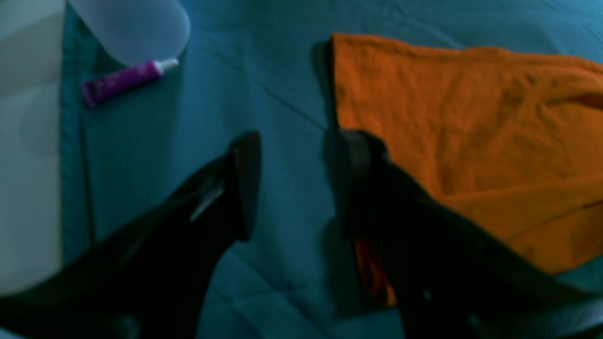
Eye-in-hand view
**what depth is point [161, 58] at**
0.241m.

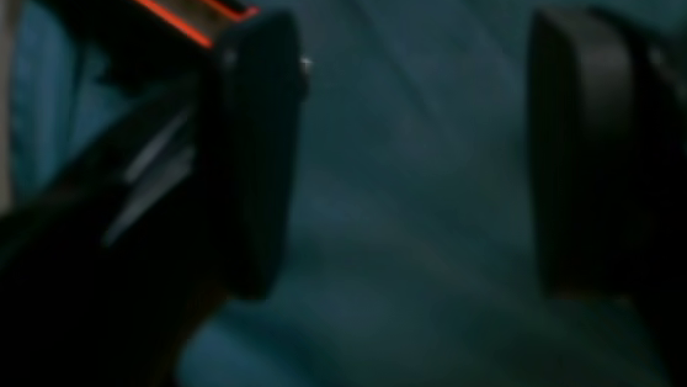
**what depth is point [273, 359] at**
0.254m.

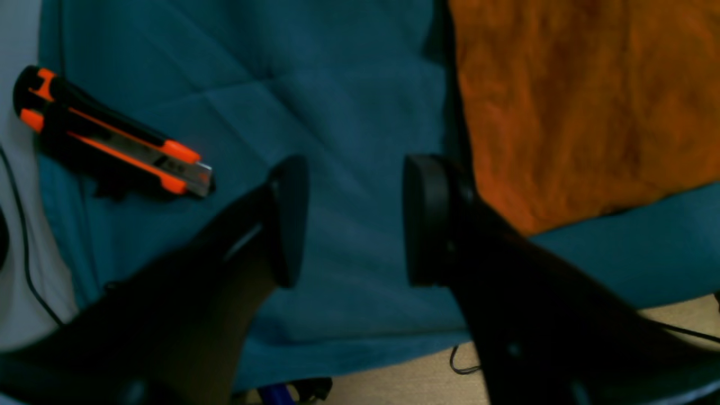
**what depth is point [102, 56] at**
0.211m.

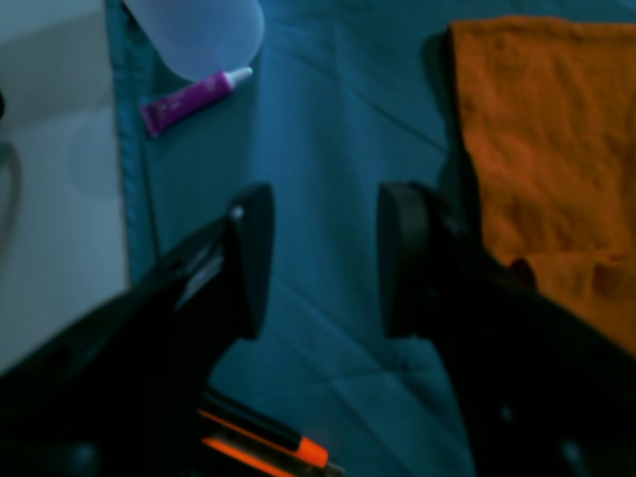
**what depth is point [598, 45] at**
0.238m.

